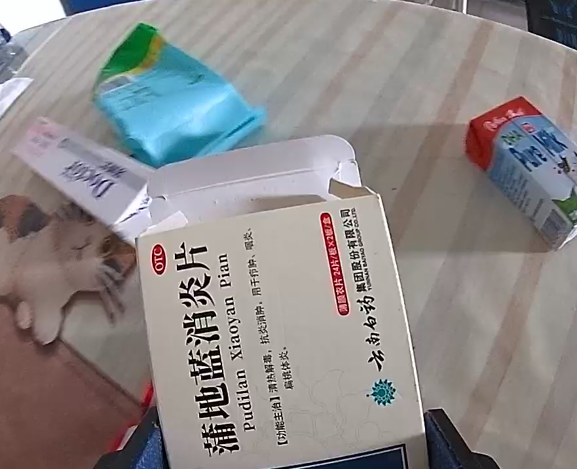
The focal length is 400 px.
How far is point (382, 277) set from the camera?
10.5cm

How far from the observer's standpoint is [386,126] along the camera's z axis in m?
0.272

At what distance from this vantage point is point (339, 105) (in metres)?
0.290

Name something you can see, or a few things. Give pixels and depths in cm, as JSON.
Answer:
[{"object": "white medicine box", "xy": [279, 335], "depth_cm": 10.2}, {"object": "striped table", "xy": [528, 355], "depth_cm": 17.9}, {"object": "white toothpaste box", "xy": [83, 171], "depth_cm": 27.4}, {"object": "small milk carton", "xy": [541, 171], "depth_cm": 19.3}]

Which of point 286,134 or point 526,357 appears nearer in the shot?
point 526,357

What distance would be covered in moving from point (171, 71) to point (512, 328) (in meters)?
0.309

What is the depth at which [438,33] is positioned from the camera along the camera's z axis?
1.035ft

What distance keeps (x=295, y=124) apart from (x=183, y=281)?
0.209 m

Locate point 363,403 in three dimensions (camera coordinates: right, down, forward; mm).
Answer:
(19, 43, 96)

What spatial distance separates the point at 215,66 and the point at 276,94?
85mm

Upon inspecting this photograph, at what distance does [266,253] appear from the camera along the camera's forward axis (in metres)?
0.108

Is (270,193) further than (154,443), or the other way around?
(270,193)

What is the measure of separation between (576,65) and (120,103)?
0.384 m

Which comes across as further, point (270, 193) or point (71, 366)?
point (71, 366)

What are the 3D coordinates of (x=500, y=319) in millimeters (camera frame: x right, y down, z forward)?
(114, 42, 192)

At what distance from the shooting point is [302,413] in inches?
3.75

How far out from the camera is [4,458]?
216 mm

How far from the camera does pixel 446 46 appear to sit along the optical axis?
30.4cm
